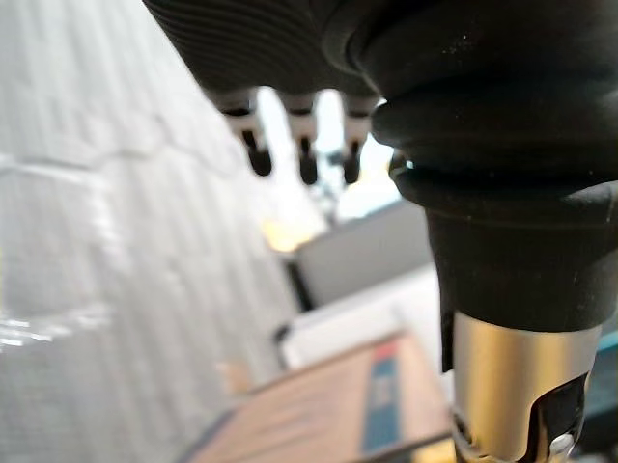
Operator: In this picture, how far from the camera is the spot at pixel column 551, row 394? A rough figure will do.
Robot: 0.07 m.
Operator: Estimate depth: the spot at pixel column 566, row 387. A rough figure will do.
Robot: 0.07 m.
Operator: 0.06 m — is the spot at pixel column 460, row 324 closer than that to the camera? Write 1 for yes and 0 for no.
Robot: 0
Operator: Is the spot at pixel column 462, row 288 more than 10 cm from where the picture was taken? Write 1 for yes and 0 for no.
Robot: 0
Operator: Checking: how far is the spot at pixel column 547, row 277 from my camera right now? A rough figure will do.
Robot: 0.06 m.
